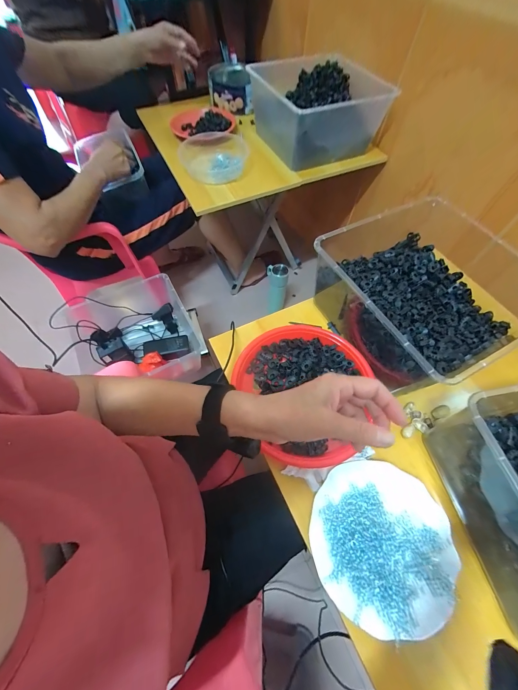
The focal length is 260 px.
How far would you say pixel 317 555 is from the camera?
1.089 ft

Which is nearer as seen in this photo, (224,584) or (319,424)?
(319,424)

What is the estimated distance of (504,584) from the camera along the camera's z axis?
33.1cm

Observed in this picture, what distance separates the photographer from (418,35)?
0.619m

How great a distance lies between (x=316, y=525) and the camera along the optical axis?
0.347 m

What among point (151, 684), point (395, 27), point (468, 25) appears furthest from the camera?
point (395, 27)

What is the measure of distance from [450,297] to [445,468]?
314 millimetres

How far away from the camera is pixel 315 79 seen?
0.843 meters

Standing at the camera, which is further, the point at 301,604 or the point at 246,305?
the point at 246,305

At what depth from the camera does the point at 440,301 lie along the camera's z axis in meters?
0.500

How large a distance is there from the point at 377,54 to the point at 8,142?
4.517 feet

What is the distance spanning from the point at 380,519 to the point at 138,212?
0.944 meters

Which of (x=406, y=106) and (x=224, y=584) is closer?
(x=224, y=584)

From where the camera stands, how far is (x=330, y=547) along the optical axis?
343mm

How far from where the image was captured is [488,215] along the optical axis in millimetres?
632

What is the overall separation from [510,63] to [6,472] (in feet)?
4.079

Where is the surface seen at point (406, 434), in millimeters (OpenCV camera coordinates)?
(238, 145, 425)

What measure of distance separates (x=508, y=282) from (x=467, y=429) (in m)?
0.493

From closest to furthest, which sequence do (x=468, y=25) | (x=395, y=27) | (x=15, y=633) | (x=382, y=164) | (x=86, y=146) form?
(x=15, y=633), (x=468, y=25), (x=86, y=146), (x=382, y=164), (x=395, y=27)

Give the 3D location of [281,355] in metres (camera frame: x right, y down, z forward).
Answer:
(0.041, 0.021, 0.489)

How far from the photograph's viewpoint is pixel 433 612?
0.313 m

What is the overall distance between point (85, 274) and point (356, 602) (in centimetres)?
96.8

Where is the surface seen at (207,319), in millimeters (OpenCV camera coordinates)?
(-247, -120, 1227)
